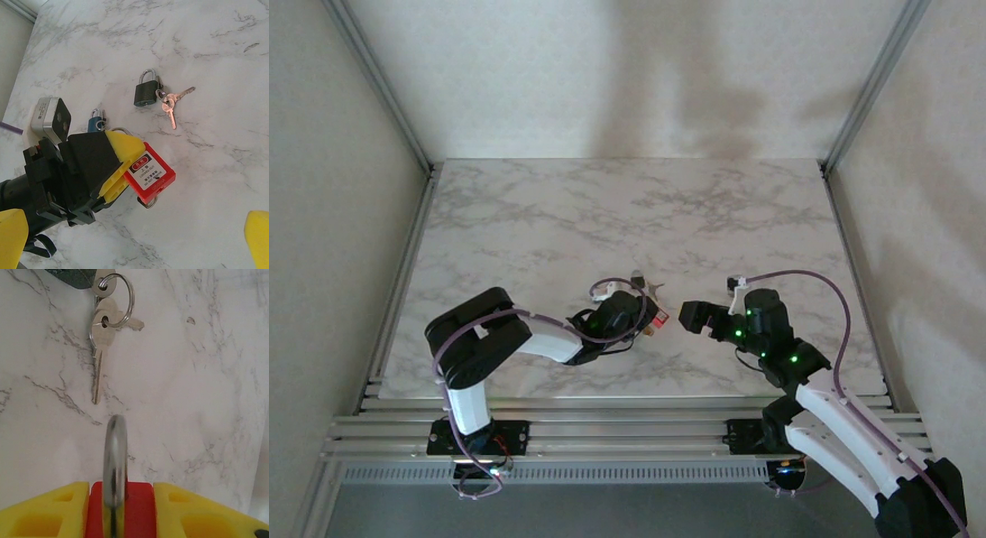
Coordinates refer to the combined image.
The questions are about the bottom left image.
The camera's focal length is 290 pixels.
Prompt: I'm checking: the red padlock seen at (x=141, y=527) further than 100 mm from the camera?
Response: no

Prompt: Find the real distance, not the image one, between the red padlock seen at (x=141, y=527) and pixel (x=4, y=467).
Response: about 4.9 cm

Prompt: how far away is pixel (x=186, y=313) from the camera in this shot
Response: about 19.6 cm

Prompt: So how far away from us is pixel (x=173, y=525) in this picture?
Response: about 6.7 cm

